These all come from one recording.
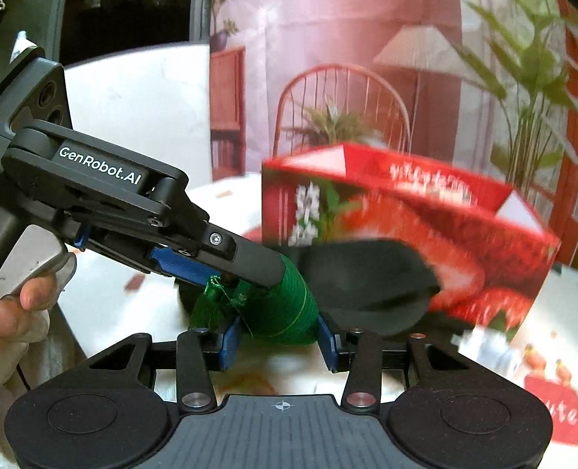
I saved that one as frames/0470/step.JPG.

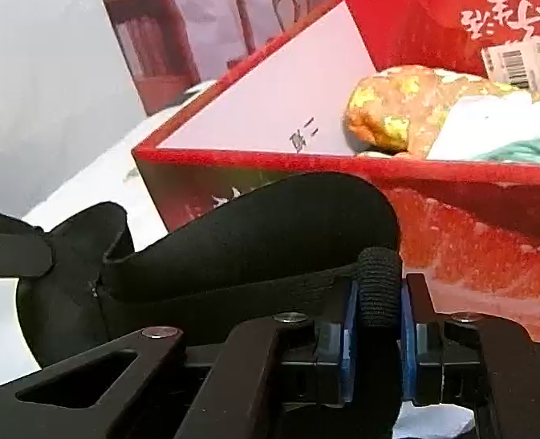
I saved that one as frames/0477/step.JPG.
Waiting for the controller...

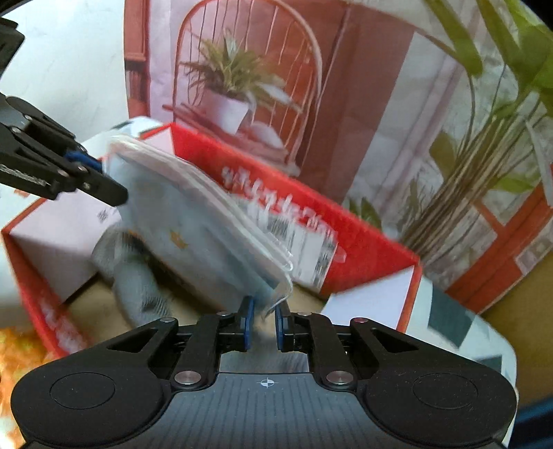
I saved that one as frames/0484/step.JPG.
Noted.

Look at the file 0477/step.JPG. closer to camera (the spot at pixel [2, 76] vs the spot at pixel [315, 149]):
The spot at pixel [315, 149].
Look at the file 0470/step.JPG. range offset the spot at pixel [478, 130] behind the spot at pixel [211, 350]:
42.7 cm.
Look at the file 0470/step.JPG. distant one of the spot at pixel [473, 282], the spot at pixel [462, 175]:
The spot at pixel [462, 175].
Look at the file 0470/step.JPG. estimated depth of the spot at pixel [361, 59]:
61.1 cm.
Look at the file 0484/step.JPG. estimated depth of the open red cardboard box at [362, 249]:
22.3 cm.
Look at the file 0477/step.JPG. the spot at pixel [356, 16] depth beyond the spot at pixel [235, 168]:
17.8 cm.
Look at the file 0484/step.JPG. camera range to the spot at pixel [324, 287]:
28.1 cm.
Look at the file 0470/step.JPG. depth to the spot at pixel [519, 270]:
18.1 cm.
